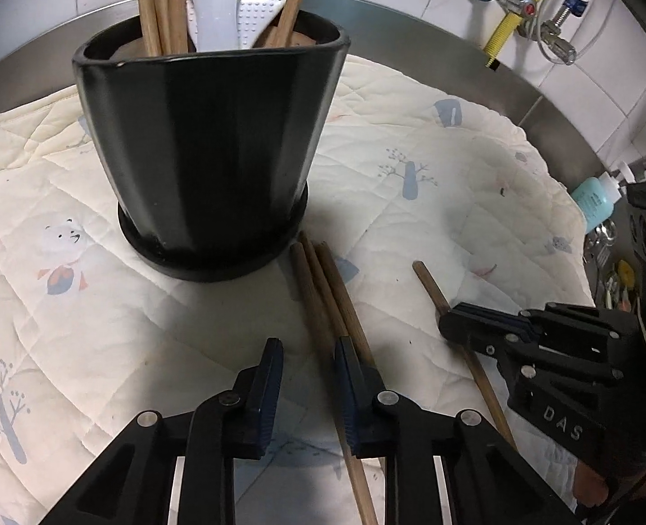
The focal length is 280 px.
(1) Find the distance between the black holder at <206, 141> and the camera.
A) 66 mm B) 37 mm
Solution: A
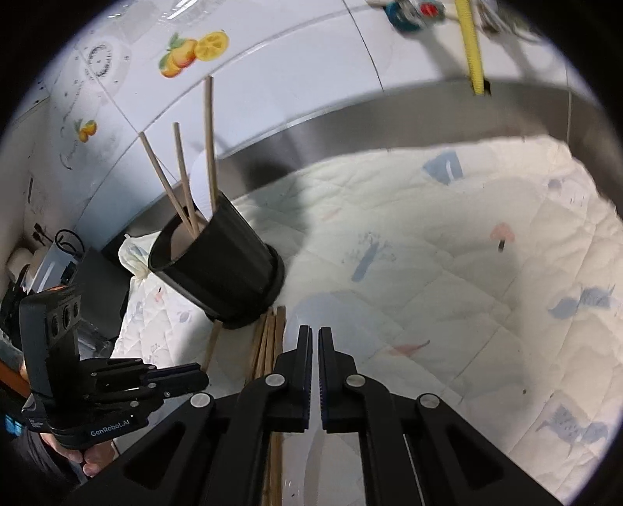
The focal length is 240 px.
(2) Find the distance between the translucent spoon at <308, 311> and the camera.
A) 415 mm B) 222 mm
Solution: B
